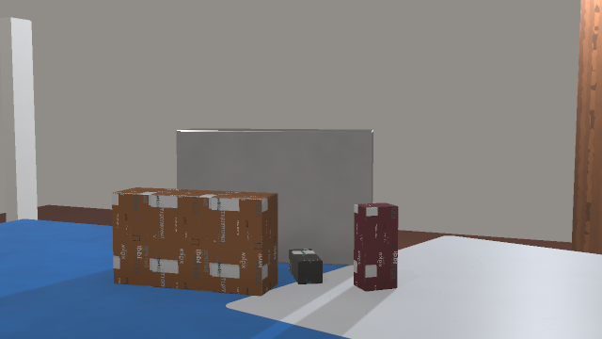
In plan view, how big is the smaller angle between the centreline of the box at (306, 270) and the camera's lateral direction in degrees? 80
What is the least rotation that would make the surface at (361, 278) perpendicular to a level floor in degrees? 0
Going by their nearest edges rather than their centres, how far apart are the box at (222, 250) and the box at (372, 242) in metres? 0.073
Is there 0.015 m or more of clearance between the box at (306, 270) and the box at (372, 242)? Yes
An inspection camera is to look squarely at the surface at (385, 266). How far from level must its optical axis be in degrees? 0
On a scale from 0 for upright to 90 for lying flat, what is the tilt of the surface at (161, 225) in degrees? 0
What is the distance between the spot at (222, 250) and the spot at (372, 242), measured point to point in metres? 0.140
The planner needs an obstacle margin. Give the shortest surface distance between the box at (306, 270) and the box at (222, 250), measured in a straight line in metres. 0.019
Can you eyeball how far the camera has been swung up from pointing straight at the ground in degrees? 85
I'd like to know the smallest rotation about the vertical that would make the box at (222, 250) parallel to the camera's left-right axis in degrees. 17
